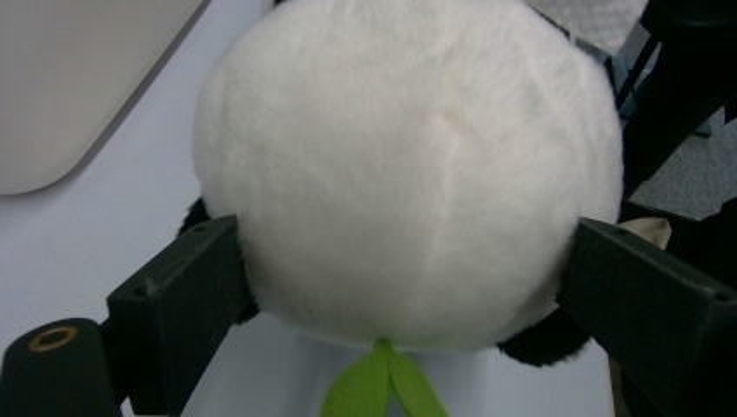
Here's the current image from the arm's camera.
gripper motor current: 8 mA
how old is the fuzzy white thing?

i can't tell its age from a photo.

What is the range offset of the spot at pixel <433, 336> behind the green ribbon seen at <383, 383> in inches?

~1.0 inches

depth of the spot at pixel <670, 148>
Answer in inches.

~16.5 inches

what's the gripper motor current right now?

it's 8 mA

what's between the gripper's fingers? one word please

plushie

Looking at this photo, what's the depth of the spot at pixel <583, 216> in inches?

~3.7 inches

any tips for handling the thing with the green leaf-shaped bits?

squeeze it gently around its wide body and avoid tugging on the green pieces.

distance from camera to the spot at pixel <677, 152> in inches?

~44.1 inches

